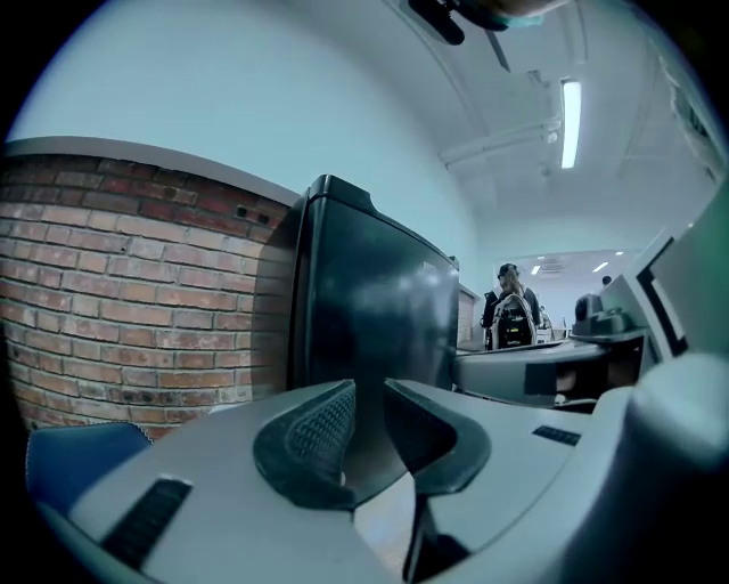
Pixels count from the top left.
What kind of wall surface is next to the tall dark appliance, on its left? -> Brick
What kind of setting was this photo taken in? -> It was taken indoors, in a room with a white ceiling and long strip lights.
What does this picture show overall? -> A fisheye view past a pair of gripper jaws shows a dark, box-shaped appliance by a partly brick wall, with someone in the background.
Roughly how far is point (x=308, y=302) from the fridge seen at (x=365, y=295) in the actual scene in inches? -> 2.6
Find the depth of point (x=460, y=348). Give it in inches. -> 68.0
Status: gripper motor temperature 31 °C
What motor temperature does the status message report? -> 31 °C
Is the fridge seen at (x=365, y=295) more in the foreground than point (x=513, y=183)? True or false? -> True.
